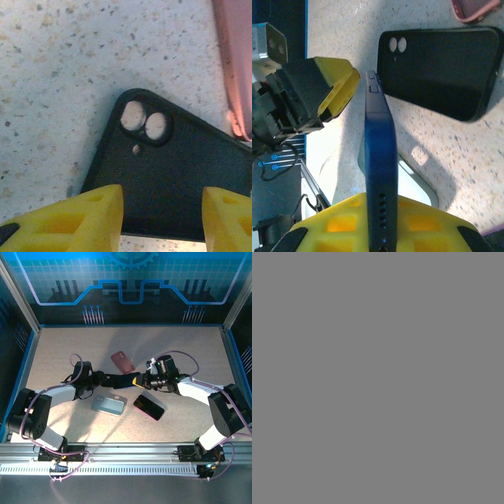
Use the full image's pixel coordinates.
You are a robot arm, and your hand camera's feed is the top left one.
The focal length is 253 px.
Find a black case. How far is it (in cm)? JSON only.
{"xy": [172, 172], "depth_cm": 15.4}
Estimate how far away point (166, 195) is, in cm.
15.1
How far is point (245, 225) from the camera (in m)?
0.070
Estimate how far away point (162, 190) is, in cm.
14.9
